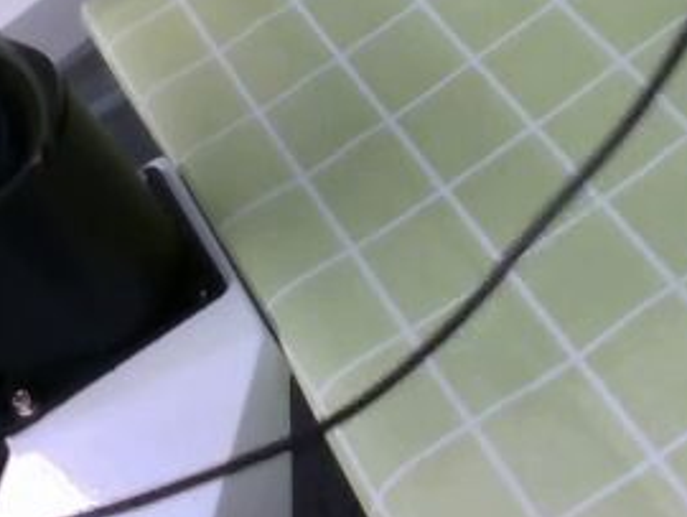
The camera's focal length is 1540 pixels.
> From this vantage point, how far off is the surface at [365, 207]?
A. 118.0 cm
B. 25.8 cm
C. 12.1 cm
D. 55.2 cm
D. 55.2 cm
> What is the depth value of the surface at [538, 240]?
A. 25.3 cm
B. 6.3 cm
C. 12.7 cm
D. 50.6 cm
D. 50.6 cm
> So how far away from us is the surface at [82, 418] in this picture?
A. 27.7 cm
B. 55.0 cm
B. 55.0 cm
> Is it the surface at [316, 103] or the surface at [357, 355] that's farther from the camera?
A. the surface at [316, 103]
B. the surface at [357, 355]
A. the surface at [316, 103]
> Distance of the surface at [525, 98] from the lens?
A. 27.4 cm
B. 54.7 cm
B. 54.7 cm
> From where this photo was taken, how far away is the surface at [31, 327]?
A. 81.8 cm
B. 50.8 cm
B. 50.8 cm
